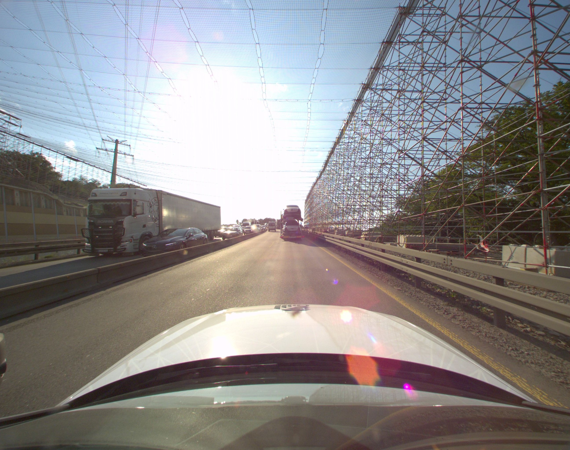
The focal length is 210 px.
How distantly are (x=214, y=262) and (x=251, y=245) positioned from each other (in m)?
8.02

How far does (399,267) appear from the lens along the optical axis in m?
5.49

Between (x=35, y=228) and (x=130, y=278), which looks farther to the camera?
(x=35, y=228)

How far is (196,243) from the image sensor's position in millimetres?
13489

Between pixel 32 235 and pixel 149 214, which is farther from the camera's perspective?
pixel 32 235

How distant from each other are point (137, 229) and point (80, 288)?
7.86 m

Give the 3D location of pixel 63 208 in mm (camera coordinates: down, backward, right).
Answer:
(-3799, -54545, -57808)

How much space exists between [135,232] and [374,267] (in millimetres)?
12240

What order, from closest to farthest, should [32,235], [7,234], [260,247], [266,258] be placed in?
[266,258] → [260,247] → [7,234] → [32,235]

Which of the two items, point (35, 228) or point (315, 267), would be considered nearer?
point (315, 267)

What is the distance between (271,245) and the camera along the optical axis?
53.7 ft

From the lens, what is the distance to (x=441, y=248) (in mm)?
11536

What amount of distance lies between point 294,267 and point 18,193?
227 feet

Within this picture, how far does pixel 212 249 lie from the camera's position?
1340cm

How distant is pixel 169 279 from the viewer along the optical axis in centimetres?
627

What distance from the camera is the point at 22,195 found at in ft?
152

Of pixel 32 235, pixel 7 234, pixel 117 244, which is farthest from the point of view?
pixel 32 235

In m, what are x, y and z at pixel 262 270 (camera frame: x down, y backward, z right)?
(1.59, -7.36, -0.92)

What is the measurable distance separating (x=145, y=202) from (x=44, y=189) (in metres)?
84.7

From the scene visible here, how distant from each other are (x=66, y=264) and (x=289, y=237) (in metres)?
15.7

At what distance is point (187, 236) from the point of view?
1162cm

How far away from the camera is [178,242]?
10833mm

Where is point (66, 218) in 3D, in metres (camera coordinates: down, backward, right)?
(-1.35, -54.64, -57.12)
